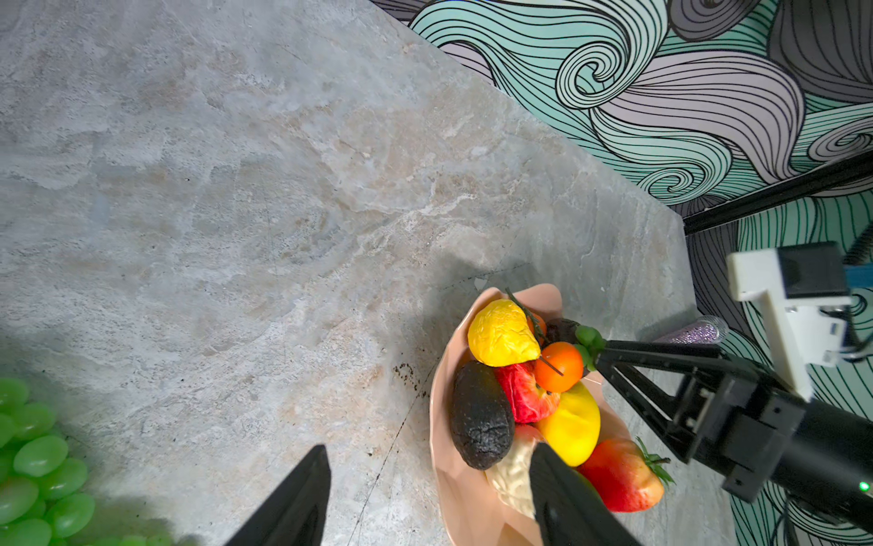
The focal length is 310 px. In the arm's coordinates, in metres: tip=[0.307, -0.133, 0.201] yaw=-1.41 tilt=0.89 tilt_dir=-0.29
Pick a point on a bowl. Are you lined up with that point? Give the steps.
Bowl: at (480, 520)
Where the gripper would land if lowered straight down: (318, 413)
Offset right in the picture ≈ 0.137 m
Offset up in the picture ≈ -0.084 m
Picture right, in the arm's axes = (cos(yaw), sin(yaw)) = (cos(-1.41), sin(-1.41)) = (0.160, -0.987)
Picture up, in the arm's axes = (-sin(yaw), cos(yaw)) = (0.987, 0.160)
Move = offset right × picture right + offset up × picture up = 0.137 × (0.160, -0.987) + (-0.084) × (0.987, 0.160) = (-0.061, -0.149) m
New position = tip + move = (0.307, -0.133) + (-0.061, -0.149) = (0.246, -0.282) m
Length of the move = √((-0.061)² + (-0.149)²) = 0.161 m
Lined up (within 0.02 m)? 0.161 ≥ 0.02, so no
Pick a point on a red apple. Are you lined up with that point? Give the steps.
Red apple: at (532, 401)
Where the gripper would land if lowered straight down: (318, 413)
Offset right in the picture ≈ 0.174 m
Offset up in the picture ≈ 0.006 m
Picture right, in the arm's axes = (cos(yaw), sin(yaw)) = (cos(-1.41), sin(-1.41)) = (0.160, -0.987)
Picture up, in the arm's axes = (-sin(yaw), cos(yaw)) = (0.987, 0.160)
Move = offset right × picture right + offset up × picture up = 0.174 × (0.160, -0.987) + 0.006 × (0.987, 0.160) = (0.034, -0.171) m
New position = tip + move = (0.307, -0.133) + (0.034, -0.171) = (0.341, -0.304) m
Length of the move = √(0.034² + (-0.171)²) = 0.174 m
Lined up (within 0.02 m)? 0.174 ≥ 0.02, so no
